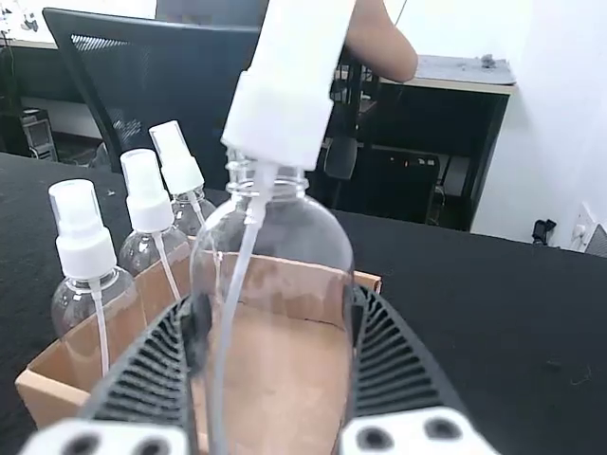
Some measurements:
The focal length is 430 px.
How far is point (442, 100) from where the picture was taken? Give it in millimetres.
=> 1564 mm, roughly.
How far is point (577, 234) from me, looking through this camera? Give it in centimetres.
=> I'd estimate 127.2 cm.
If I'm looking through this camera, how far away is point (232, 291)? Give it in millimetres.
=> Looks like 111 mm.
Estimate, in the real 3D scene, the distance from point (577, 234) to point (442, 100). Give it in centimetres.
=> Approximately 63.4 cm.
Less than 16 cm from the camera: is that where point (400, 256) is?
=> No.
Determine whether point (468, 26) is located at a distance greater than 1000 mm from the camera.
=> Yes.
